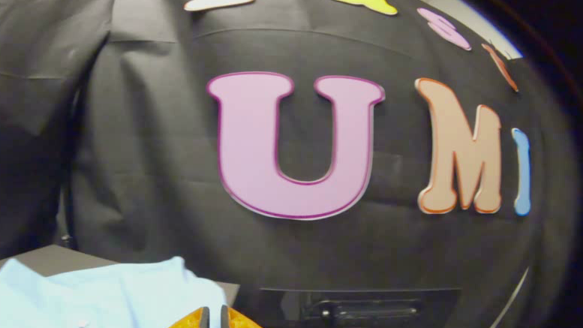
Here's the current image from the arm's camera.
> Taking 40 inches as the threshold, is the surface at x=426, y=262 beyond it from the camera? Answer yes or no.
no
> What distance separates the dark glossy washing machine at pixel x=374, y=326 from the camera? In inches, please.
The camera is 10.9 inches from the dark glossy washing machine at pixel x=374, y=326.
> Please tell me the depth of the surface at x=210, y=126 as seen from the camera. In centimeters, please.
Somewhere near 45.4 centimeters.
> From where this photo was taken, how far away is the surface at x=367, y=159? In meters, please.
Looks like 0.443 meters.
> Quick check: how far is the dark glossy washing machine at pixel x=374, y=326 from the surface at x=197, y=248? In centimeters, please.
Somewhere around 36.9 centimeters.
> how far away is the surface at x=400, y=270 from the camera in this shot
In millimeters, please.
Looks like 432 millimeters.
